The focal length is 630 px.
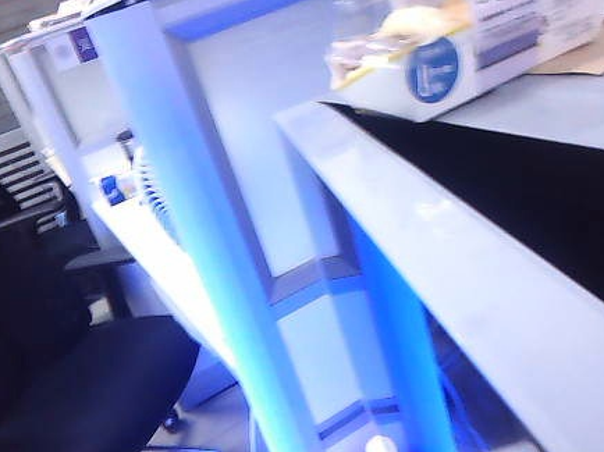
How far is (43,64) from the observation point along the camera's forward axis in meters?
1.54

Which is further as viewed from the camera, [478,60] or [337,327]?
[337,327]

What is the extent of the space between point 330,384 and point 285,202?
0.20m

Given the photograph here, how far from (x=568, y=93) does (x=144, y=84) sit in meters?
0.34

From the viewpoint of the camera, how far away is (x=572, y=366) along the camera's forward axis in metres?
0.13

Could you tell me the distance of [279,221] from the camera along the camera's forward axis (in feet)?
2.01

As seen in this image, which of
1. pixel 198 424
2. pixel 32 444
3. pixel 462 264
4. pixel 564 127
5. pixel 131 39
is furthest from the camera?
pixel 198 424

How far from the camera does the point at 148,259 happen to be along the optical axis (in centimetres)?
113.5

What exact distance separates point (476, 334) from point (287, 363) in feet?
1.62

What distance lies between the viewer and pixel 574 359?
0.428 feet

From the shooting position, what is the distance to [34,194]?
2549 millimetres

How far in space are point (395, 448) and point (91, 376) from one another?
102.8 centimetres

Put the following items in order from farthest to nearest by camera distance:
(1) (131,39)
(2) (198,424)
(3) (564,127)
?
(2) (198,424)
(1) (131,39)
(3) (564,127)

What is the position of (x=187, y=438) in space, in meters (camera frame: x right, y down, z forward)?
(-0.321, 0.596, 1.762)

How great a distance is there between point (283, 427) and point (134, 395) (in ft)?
2.44

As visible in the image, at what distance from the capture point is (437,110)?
0.31 m

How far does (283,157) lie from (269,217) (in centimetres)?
5.9

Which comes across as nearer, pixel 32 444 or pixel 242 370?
pixel 242 370

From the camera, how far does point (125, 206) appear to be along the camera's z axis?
4.928ft

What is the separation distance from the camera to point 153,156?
0.54 metres

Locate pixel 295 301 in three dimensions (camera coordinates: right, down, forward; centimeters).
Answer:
(-0.6, 7.3, 61.5)

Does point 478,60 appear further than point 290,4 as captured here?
No

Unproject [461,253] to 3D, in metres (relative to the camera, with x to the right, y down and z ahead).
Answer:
(0.046, 0.008, 0.181)
